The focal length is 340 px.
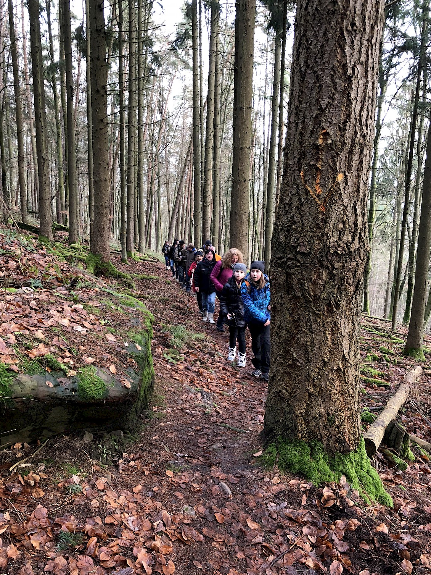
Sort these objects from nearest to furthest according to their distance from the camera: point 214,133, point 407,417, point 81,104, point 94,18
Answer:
point 407,417, point 94,18, point 214,133, point 81,104

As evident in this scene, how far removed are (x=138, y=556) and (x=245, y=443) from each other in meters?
1.63

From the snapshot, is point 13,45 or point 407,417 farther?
point 13,45

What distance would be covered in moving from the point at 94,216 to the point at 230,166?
2427cm

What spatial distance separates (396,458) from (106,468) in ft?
10.1

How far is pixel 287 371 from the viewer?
3057 mm

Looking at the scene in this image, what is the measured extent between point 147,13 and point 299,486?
61.7 ft

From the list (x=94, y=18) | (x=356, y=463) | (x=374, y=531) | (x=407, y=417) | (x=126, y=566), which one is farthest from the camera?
(x=94, y=18)

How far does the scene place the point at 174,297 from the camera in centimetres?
1096

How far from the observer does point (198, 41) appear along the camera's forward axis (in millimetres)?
13630

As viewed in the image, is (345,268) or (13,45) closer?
(345,268)

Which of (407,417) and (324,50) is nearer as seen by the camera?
(324,50)

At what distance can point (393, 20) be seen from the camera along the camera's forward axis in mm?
9410

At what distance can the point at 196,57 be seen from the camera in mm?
13025

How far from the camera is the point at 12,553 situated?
77.8 inches

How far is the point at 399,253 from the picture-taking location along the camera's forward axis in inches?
395

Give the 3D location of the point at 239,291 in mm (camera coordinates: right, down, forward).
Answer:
(486, 85, 6981)

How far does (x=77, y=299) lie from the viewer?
4466mm

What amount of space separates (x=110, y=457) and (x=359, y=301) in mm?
2671

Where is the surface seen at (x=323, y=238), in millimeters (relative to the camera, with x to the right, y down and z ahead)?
(889, -405, 2820)

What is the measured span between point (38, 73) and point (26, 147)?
80.2ft

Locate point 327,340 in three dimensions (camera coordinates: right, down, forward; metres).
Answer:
(0.96, 0.45, 2.91)

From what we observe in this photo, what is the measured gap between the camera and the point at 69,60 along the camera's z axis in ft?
33.2
